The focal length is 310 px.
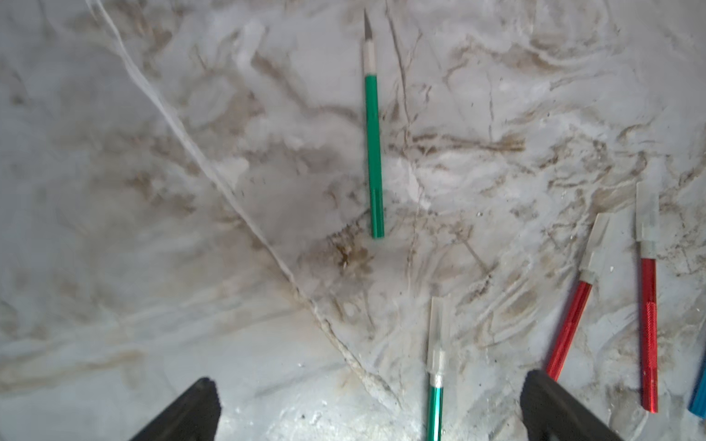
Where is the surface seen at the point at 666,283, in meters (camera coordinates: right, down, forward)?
(0.223, 0.042, 0.212)

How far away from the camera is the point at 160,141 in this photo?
17.8 cm

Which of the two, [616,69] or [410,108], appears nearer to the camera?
[410,108]

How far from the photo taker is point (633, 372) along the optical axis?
20.4 centimetres

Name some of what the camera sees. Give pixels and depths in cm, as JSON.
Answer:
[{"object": "bare green knife", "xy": [371, 143], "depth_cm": 18.7}]

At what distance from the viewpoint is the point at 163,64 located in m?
0.18

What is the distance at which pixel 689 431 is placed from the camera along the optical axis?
20.6cm

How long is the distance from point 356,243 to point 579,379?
0.17 metres

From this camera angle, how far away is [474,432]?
0.19 metres

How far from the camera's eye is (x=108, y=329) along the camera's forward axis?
16.9cm

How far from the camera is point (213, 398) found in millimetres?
95

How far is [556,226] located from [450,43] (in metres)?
0.14

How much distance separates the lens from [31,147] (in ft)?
0.56

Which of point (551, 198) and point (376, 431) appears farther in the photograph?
point (551, 198)

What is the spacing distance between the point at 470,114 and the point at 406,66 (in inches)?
2.02

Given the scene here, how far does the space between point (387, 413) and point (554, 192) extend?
0.562 feet

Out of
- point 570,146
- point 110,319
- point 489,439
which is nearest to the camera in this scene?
point 110,319

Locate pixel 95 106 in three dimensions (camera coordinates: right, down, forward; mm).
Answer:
(-140, -58, 175)
